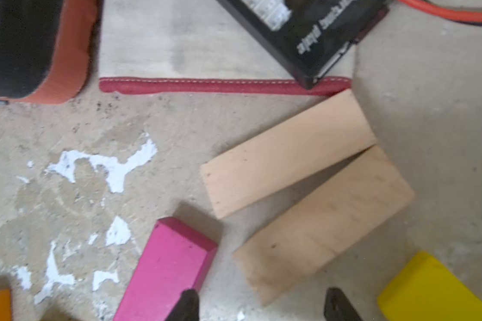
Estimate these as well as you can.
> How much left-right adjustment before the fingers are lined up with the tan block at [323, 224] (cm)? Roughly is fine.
About 3 cm right, I think.
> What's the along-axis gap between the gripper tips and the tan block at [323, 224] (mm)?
Something like 30 mm.
